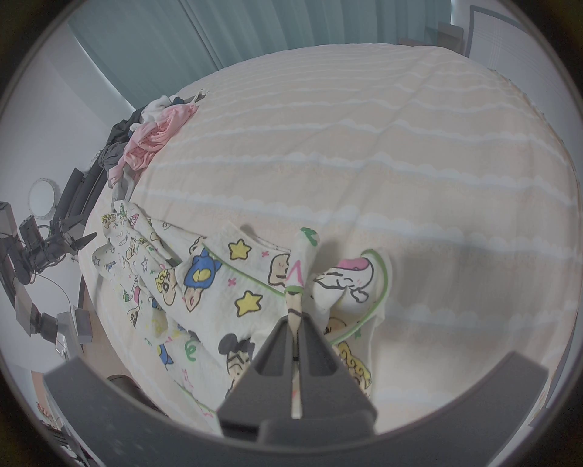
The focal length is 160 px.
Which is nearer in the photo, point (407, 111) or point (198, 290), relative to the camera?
point (198, 290)

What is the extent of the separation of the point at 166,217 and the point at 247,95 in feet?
1.244

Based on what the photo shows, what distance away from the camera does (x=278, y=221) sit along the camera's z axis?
0.558 feet

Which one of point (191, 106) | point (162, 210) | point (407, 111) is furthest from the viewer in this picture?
point (191, 106)

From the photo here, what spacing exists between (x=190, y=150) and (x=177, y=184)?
9.9 centimetres

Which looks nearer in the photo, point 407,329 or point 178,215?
point 407,329

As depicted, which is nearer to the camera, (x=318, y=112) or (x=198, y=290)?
(x=198, y=290)

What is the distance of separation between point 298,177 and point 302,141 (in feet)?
0.222

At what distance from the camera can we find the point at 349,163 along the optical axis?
0.172 m

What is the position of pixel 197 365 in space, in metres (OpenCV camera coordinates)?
(-0.083, 0.117, 0.100)

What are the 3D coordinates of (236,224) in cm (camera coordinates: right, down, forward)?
(-6.5, -1.1, 18.2)

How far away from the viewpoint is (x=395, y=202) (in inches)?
5.52

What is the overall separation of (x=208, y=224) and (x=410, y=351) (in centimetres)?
26.0

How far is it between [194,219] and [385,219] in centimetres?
24.1

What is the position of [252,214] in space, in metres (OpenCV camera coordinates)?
(-0.046, -0.023, 0.182)

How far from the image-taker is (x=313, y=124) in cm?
21.5

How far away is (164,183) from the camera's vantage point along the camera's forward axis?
0.271 metres

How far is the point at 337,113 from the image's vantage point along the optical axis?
21.1 centimetres

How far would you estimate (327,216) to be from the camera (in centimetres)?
15.7

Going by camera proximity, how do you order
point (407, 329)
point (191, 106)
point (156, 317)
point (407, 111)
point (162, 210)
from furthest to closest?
point (191, 106), point (162, 210), point (407, 111), point (156, 317), point (407, 329)

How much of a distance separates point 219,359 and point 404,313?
0.153m

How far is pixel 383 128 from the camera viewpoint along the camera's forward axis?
0.571ft

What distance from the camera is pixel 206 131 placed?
30.5cm
